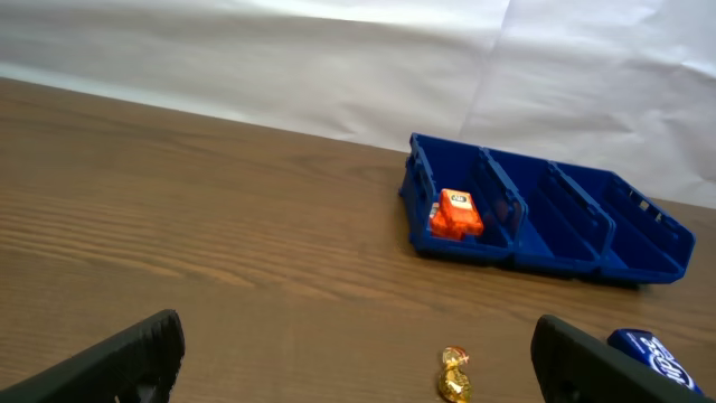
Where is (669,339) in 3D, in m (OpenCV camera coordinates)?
(0.322, 0.138, 0.362)

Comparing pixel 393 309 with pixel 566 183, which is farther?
pixel 566 183

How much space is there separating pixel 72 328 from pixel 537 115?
0.666 metres

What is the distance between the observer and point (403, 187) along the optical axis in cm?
49.9

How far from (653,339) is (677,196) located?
1.797 feet

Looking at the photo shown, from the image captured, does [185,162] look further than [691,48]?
No

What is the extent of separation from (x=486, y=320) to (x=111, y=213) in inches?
14.86

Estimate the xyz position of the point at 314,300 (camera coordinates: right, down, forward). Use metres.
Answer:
(-0.031, 0.085, 0.316)

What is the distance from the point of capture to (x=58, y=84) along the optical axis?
571 millimetres

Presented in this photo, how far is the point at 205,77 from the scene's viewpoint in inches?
22.37

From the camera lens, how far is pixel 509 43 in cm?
54.6

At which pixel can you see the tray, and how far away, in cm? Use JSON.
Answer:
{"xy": [582, 230], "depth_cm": 41.6}

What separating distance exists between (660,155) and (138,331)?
844mm

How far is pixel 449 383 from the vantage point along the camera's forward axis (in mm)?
259

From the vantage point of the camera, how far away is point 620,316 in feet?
1.241

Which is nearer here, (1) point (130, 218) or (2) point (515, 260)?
(1) point (130, 218)

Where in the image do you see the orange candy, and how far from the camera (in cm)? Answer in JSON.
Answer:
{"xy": [458, 214], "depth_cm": 40.5}

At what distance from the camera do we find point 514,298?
1.212 ft

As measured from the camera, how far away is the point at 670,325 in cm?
38.3
